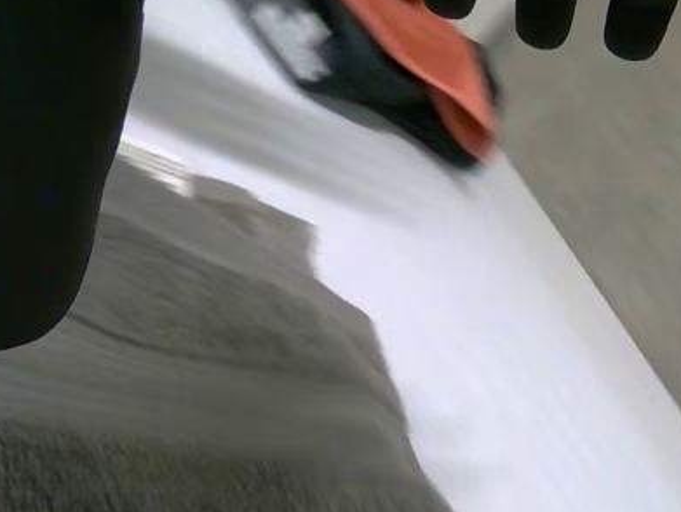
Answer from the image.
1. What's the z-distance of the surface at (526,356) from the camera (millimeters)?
461
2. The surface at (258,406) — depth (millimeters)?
257
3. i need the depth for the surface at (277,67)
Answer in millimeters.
514
